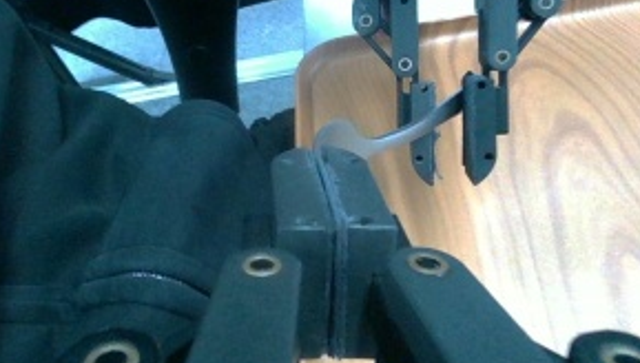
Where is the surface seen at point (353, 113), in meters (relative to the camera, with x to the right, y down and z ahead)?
(0.020, -0.042, 0.301)

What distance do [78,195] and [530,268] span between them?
0.764ft

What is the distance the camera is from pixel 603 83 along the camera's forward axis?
281 mm

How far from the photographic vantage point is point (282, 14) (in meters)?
1.70

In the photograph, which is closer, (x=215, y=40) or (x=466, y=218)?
(x=466, y=218)

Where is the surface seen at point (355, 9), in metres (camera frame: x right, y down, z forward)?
(0.013, -0.066, 0.185)

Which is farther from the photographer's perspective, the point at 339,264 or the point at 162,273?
the point at 162,273

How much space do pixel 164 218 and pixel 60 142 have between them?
0.11 metres

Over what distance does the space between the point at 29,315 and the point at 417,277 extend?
0.21 m

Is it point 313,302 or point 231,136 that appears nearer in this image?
point 313,302

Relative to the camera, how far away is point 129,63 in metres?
1.68

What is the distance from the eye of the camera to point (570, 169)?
0.824ft

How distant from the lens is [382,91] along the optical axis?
0.31 m

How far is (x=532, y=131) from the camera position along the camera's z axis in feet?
0.88

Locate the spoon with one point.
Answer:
[377,147]

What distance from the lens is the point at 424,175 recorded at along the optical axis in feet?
0.64

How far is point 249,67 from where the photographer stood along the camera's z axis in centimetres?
160.3

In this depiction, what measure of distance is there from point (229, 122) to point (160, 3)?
205mm
